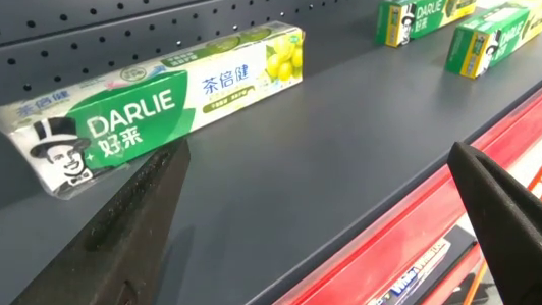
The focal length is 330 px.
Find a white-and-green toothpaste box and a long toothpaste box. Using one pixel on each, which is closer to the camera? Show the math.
White-and-green toothpaste box: pixel (83, 129), depth ~ 21.1 cm
Long toothpaste box: pixel (492, 34), depth ~ 31.5 cm
Compare the depths: 21.1 < 31.5
Closer to the camera: white-and-green toothpaste box
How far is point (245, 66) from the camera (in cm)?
27.3
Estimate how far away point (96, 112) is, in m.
0.212
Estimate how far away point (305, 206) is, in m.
0.212
